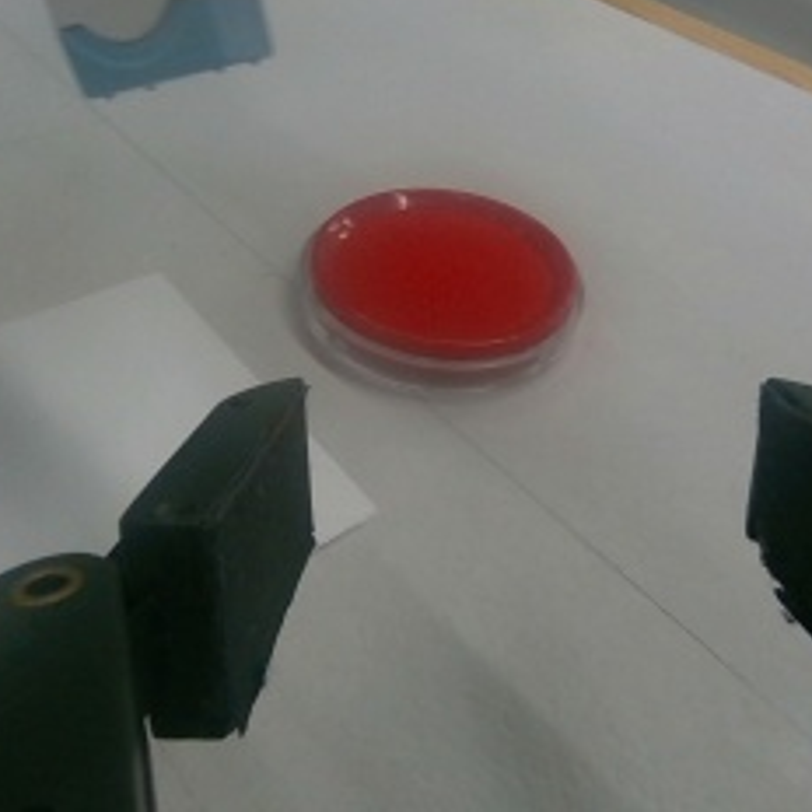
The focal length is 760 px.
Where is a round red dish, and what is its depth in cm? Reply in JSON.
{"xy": [442, 278], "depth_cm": 21.2}
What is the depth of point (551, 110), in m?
0.328
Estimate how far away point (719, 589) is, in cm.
16.6
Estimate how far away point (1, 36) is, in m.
0.314
